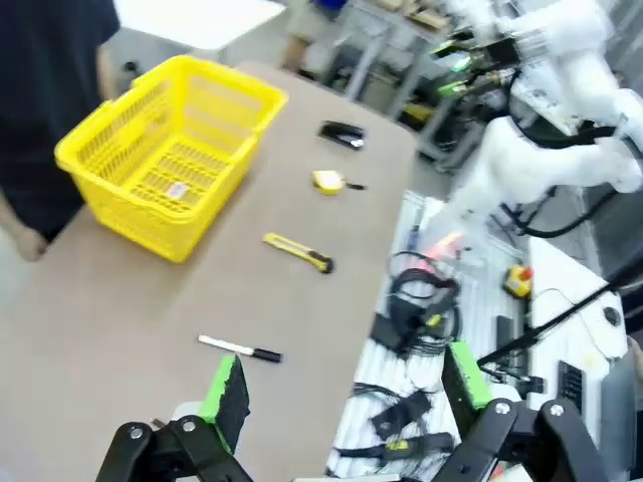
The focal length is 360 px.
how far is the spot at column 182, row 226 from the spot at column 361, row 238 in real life 39.7 cm
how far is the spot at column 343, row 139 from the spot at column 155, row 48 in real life 172.3 cm
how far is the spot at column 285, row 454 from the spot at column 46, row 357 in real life 40.5 cm
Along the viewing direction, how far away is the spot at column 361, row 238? 76.4 cm
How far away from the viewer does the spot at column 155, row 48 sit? 185.8 cm
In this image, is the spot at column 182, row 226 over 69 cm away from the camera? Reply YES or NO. NO
